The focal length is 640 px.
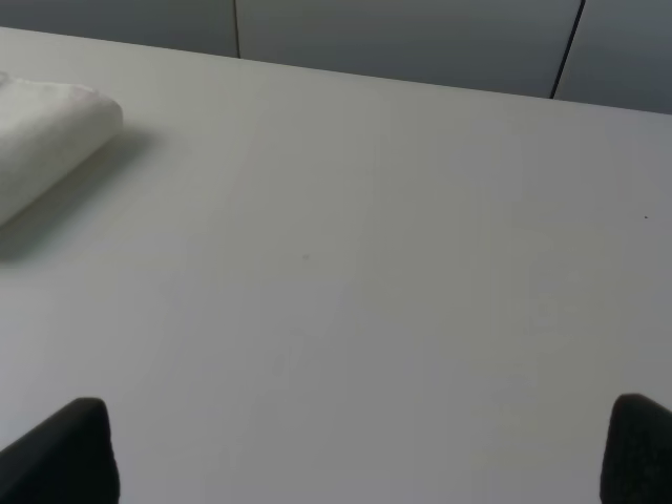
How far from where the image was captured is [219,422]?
1.295ft

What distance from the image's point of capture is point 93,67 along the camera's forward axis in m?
0.63

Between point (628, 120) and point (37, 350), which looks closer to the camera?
point (37, 350)

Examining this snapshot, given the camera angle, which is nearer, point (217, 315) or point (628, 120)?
point (217, 315)

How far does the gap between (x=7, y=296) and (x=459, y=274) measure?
1.055 ft

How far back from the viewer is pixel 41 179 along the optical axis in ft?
1.62

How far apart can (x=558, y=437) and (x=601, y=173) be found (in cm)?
26.7

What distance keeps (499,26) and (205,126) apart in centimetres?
38.1

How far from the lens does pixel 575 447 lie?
0.40 metres

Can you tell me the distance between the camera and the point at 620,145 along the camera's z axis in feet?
1.97

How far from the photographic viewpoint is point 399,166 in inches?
22.07

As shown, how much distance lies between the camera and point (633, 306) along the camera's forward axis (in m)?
0.48

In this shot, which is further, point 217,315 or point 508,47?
point 508,47

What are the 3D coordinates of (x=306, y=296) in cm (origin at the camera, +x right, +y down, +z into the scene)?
(-2.3, 3.1, 46.0)

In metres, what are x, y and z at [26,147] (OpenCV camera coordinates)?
(-0.235, -0.080, 0.487)

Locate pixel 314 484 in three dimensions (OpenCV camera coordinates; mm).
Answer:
(-14, 134, 374)

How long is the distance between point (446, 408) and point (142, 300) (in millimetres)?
220

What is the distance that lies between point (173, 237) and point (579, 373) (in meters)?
0.31

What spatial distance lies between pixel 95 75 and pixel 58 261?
0.792 ft

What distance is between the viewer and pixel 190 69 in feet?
2.10

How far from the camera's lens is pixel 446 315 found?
459mm
